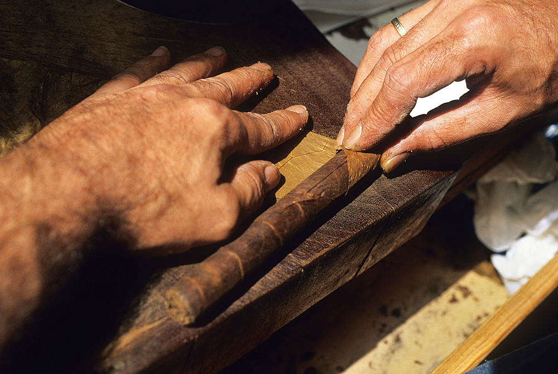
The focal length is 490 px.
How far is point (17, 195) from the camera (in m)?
0.251
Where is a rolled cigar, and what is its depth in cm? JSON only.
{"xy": [264, 235], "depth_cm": 27.6}
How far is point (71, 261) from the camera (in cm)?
25.0
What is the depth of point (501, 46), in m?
0.303
